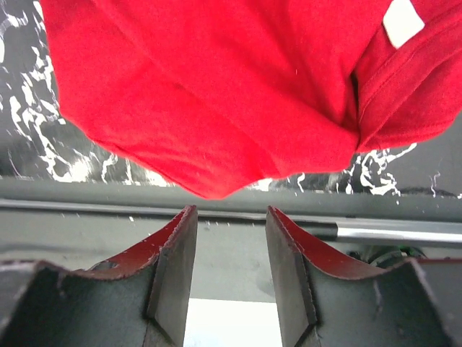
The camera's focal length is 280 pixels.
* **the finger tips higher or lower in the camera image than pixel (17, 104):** Lower
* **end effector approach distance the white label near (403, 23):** 10.8cm
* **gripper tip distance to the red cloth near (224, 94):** 9.8cm
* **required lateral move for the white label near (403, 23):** Right
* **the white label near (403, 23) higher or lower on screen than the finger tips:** Higher
